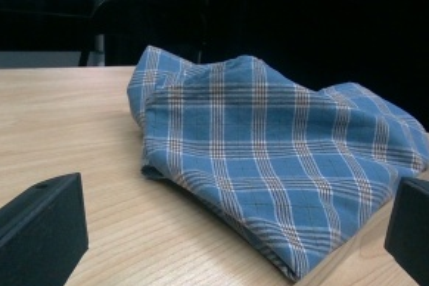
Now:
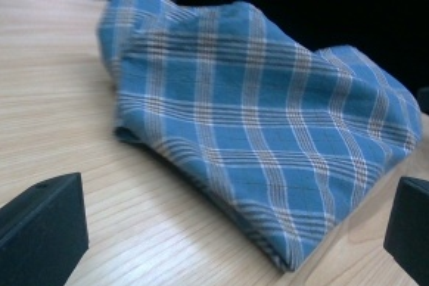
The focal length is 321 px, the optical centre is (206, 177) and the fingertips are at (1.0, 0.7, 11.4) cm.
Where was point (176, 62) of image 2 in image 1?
[192, 109]
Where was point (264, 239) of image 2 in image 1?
[273, 252]
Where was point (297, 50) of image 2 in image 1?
[296, 90]
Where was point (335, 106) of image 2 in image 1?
[338, 135]
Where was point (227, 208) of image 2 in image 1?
[239, 227]
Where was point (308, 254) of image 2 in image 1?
[315, 264]
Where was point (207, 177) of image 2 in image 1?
[219, 200]
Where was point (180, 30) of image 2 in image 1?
[194, 82]
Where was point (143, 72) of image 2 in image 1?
[165, 120]
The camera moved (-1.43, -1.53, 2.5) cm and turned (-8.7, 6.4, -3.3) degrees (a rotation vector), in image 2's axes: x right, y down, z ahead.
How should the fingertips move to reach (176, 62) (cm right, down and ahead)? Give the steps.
Match in image 1: (192, 109)
Lens distortion: small
Corrected for the turn = (192, 109) rotated by (8.7, -6.4, 3.3) degrees = (160, 53)
Shift in x = 160 - 176 = -16 px
Pixels from centre = 160 - 206 = -46 px
Depth = (focal length * move right - pixels from centre * move ahead) / shift = (321 * (-1.43) - (-46) * 2.5) / (-16) = (-459.03 - (-115)) / (-16) = -344.03 / (-16) = 21.5 cm
Right of the camera = (x - centre x) * depth / focal length = (176 - 206) * 21.5 / 321 = -2.0 cm
Down from the camera = (y - centre y) * depth / focal length = (62 - 177) * 21.5 / 321 = -7.7 cm
From the fingertips = (right, down, depth) - fingertips = (-2.0, -7.7, 21.5) - (1.0, 0.7, 11.4) = (-3.0, -8.4, 10.1) cm
Between the fingers? no
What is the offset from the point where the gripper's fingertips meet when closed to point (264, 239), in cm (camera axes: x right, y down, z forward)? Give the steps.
Match in image 1: (273, 252)
Lens distortion: small
Corrected for the turn = (273, 252) rotated by (8.7, -6.4, 3.3) degrees = (232, 204)
Shift in y = 204 - 239 = -35 px
Pixels from centre = 204 - 177 = 27 px
Depth = (focal length * move down - pixels from centre * move ahead) / shift = (321 * (-1.53) - 27 * 2.5) / (-35) = (-491.13 - 67.5) / (-35) = -558.63 / (-35) = 16.0 cm
Right of the camera = (x - centre x) * depth / focal length = (264 - 206) * 16.0 / 321 = 2.9 cm
Down from the camera = (y - centre y) * depth / focal length = (239 - 177) * 16.0 / 321 = 3.1 cm
From the fingertips = (right, down, depth) - fingertips = (2.9, 3.1, 16.0) - (1.0, 0.7, 11.4) = (1.9, 2.4, 4.6) cm
Between the fingers? no
